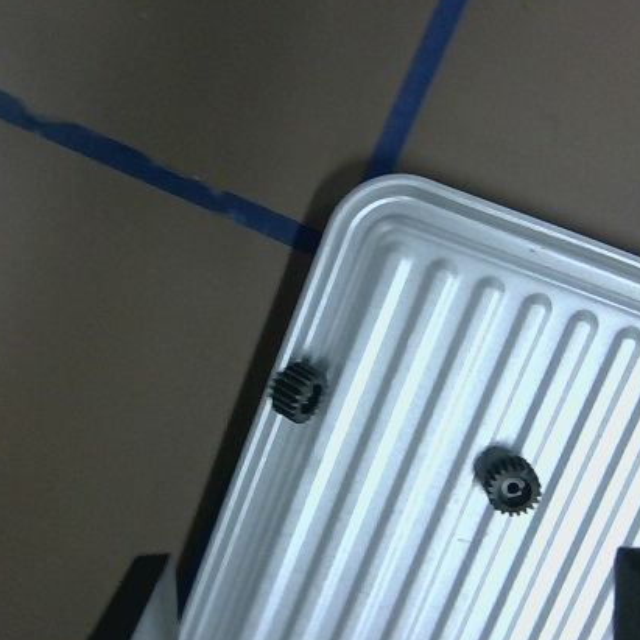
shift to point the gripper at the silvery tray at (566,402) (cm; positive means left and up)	(-8, 0)
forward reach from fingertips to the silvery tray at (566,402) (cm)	14
